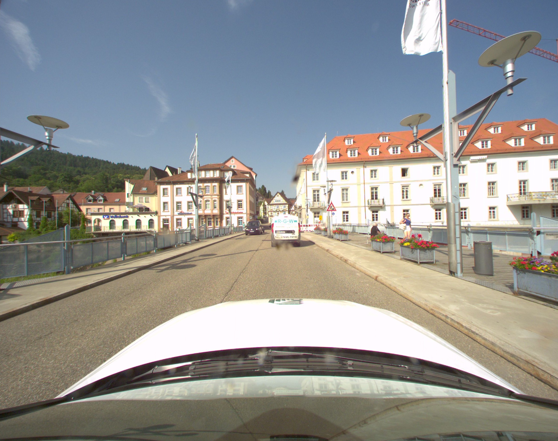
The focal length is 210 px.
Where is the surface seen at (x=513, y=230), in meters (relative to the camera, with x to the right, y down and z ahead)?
(8.19, 0.40, 7.42)

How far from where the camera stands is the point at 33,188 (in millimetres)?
54247

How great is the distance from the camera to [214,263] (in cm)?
770

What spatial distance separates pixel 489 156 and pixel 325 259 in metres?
37.4

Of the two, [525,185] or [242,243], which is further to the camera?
[525,185]

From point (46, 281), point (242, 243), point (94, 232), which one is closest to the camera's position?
point (46, 281)

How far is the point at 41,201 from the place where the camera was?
4957 cm

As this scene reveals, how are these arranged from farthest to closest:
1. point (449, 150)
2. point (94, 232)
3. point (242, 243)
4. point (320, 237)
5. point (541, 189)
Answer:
point (94, 232) → point (541, 189) → point (320, 237) → point (242, 243) → point (449, 150)

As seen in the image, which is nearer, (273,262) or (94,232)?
(273,262)

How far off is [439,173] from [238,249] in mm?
33668

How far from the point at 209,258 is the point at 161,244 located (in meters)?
4.40

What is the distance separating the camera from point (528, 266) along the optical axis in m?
3.54

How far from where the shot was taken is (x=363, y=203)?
1282 inches

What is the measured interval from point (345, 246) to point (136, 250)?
9.94 metres

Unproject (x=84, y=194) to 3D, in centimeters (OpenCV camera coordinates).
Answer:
(-6811, -850, 7154)

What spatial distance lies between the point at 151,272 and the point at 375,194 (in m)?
32.3

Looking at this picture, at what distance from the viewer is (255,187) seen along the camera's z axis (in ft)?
174

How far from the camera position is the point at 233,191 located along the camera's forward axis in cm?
4349

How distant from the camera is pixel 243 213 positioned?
4331cm

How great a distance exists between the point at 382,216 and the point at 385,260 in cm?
2788

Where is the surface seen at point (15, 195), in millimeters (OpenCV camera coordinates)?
(-57993, -5103, 45316)

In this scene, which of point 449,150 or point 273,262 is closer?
point 449,150

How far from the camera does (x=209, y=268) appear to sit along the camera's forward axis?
6.83 meters
